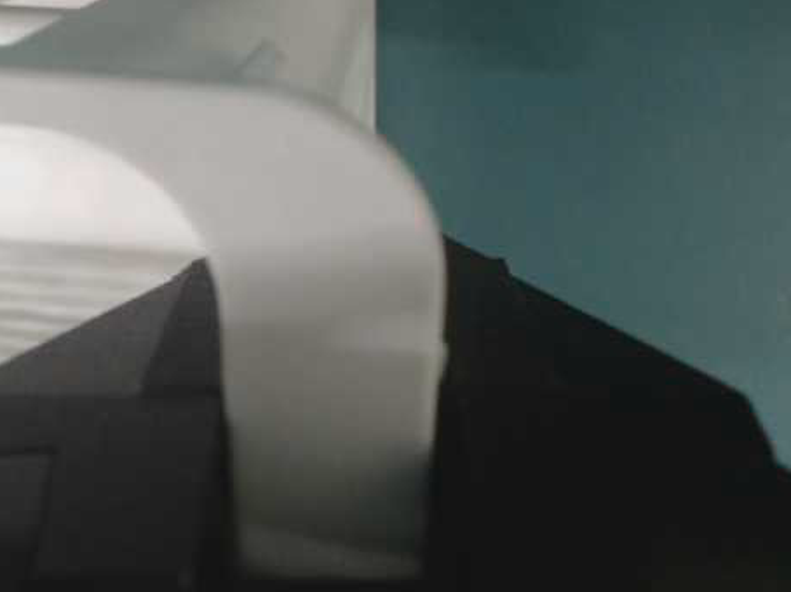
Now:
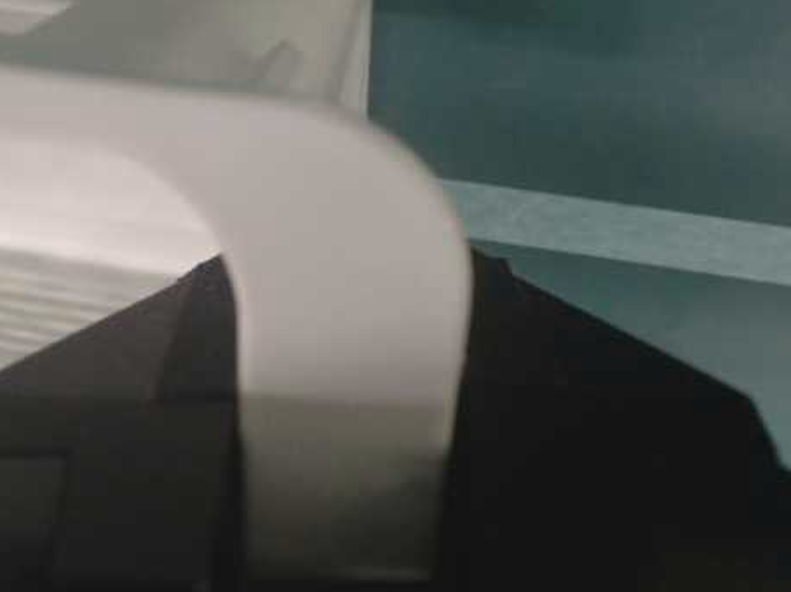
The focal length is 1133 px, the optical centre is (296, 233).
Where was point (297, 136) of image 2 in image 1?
moved
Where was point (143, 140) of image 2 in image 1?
moved
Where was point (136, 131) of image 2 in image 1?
moved
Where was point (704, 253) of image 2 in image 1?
out of view
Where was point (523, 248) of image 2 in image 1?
out of view
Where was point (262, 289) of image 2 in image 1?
moved
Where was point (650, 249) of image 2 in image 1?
out of view
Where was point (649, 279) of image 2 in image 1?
out of view
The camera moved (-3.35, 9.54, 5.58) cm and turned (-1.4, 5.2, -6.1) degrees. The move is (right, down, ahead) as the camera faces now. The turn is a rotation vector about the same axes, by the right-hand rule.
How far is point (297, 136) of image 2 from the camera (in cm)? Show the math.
Match in image 1: it moved, so can't triangulate
Depth by eye ~ 8.6 cm
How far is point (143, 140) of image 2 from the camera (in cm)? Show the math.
Match in image 1: it moved, so can't triangulate
Depth by eye ~ 8.7 cm
